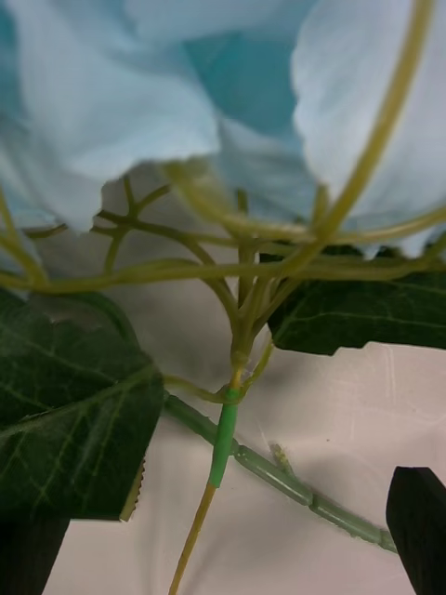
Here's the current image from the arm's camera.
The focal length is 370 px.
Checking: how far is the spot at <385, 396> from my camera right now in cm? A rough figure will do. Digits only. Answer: 12
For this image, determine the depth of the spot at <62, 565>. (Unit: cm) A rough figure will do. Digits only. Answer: 14
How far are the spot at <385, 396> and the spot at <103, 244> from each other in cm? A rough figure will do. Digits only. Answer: 10
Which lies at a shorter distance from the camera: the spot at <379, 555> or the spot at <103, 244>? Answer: spot at <103, 244>
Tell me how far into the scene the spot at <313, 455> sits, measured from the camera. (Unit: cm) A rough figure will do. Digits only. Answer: 13
